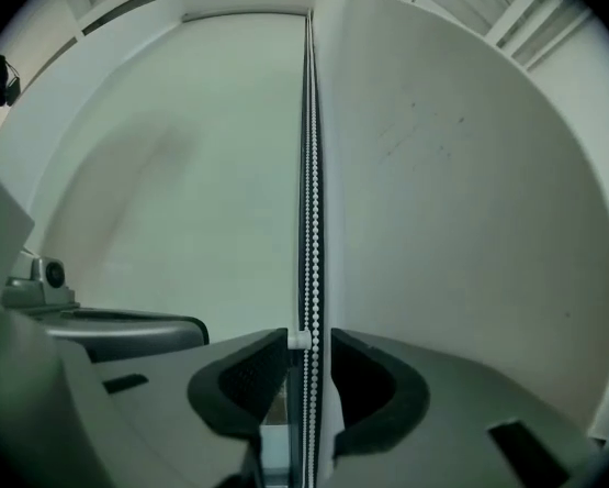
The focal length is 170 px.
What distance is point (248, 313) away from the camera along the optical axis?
169mm

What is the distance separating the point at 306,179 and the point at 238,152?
104mm

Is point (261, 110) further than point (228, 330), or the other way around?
point (261, 110)

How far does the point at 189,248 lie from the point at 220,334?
0.341 ft

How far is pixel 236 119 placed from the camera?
0.220 metres

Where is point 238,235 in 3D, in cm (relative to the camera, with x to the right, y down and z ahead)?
(-7.6, -1.0, 18.5)

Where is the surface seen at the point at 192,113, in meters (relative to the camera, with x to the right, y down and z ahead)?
(-0.193, -0.226, 0.214)

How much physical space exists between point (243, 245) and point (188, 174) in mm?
130

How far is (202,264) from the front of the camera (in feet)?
0.562

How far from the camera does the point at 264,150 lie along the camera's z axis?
215 mm

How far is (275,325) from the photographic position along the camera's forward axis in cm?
16.9

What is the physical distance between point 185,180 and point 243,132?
0.109 metres

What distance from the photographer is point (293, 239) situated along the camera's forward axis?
19.4cm

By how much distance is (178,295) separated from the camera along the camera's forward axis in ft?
0.521

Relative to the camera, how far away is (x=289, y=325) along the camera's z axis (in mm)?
170

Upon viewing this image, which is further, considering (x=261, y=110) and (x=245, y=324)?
(x=261, y=110)
